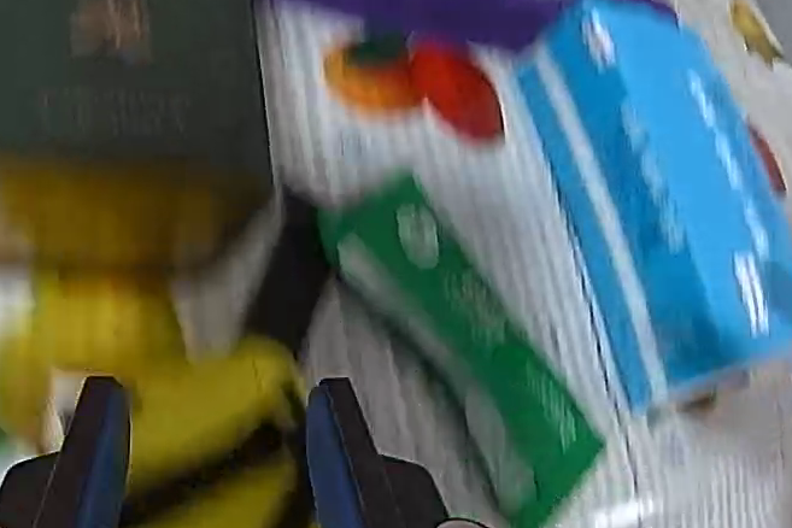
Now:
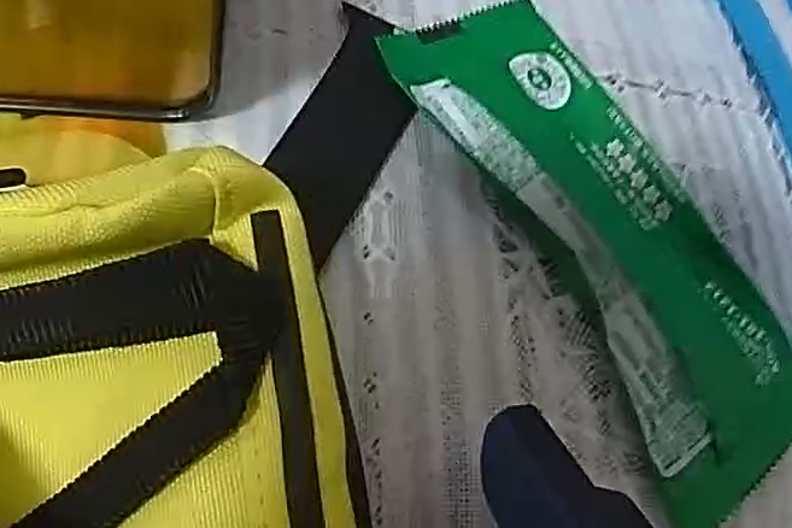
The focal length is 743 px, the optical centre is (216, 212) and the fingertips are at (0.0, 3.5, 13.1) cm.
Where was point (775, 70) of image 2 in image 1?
[583, 211]
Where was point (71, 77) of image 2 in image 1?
[97, 249]
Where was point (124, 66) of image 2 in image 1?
[139, 243]
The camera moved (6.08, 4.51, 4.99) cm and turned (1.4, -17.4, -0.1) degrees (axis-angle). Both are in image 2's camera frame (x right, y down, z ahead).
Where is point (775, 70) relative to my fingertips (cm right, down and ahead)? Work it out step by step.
Same point in image 1: (583, 211)
Lens distortion: too large to triangulate
Depth by eye ≈ 16.2 cm
Right of the camera ≈ 15.7 cm
Down from the camera ≈ -4.0 cm
Offset = (right, down, depth) - fingertips = (15.7, -4.0, 16.2) - (0.0, 3.5, 13.1) = (15.7, -7.5, 3.1) cm
Between the fingers? no
